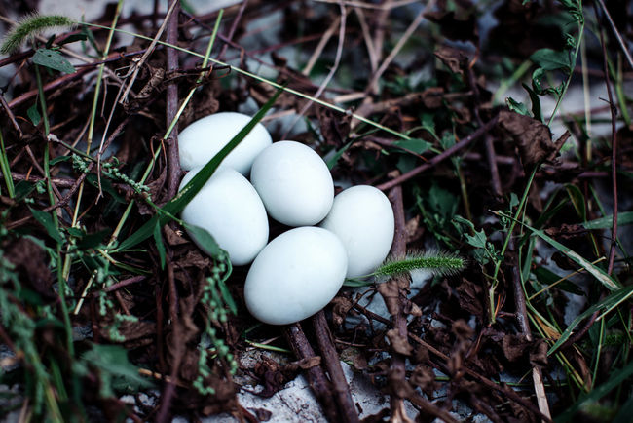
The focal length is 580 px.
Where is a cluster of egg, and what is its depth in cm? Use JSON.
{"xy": [290, 204], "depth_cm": 29.5}
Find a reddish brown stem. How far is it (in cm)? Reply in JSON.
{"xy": [439, 156], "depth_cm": 34.7}
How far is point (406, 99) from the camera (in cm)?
38.1
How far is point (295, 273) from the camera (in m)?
0.278
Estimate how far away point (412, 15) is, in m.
0.458
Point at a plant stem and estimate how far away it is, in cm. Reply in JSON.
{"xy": [505, 246], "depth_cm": 30.1}
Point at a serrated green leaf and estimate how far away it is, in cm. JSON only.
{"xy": [114, 367], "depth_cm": 24.0}
